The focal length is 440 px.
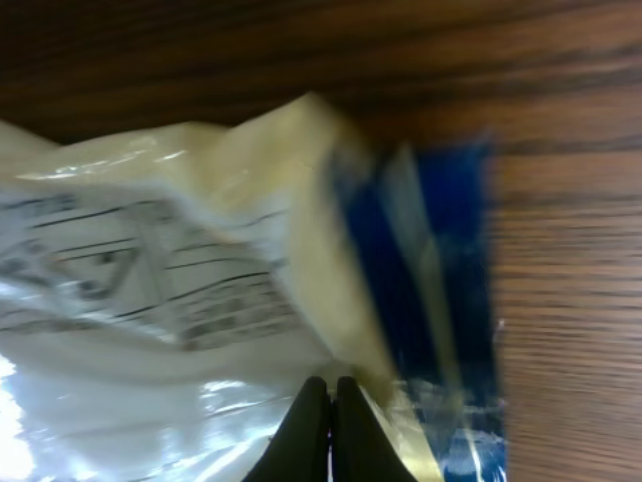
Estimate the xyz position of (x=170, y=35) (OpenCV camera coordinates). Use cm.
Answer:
(-3.0, -4.1, 8.7)

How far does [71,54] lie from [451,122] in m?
0.09

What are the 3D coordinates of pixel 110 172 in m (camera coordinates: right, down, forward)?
(-0.048, -0.016, 0.098)

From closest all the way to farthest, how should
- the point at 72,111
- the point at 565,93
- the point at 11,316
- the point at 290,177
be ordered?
1. the point at 565,93
2. the point at 290,177
3. the point at 72,111
4. the point at 11,316

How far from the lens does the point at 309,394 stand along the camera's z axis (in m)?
0.08

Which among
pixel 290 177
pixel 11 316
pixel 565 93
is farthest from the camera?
pixel 11 316

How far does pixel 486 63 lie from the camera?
6.8cm

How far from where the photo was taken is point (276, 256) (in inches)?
3.65

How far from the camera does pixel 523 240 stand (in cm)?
7.8

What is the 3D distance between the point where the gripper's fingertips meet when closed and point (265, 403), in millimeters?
23

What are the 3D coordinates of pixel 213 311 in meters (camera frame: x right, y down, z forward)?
(-0.026, 0.017, 0.105)

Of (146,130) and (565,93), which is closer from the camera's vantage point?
(565,93)

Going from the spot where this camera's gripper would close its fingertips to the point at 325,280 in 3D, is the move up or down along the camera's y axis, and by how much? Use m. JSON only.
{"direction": "up", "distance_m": 0.026}

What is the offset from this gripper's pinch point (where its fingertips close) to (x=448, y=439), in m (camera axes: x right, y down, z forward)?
(0.028, 0.012, 0.006)

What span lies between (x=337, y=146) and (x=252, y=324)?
0.05 metres

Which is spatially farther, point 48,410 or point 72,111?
point 48,410

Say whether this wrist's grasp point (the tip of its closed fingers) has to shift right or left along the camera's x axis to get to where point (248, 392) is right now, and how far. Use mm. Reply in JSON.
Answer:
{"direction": "left", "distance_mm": 20}

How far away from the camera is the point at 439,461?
4.02 inches

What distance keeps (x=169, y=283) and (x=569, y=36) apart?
94mm

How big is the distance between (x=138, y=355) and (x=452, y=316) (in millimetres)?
83

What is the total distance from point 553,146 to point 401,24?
31 millimetres

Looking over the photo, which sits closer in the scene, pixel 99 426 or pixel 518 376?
pixel 518 376

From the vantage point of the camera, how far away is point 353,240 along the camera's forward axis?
8.8 cm

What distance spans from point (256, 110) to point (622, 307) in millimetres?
78

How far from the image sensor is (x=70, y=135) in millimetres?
111

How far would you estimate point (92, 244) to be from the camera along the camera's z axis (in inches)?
4.25

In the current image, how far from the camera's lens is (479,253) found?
3.25 inches
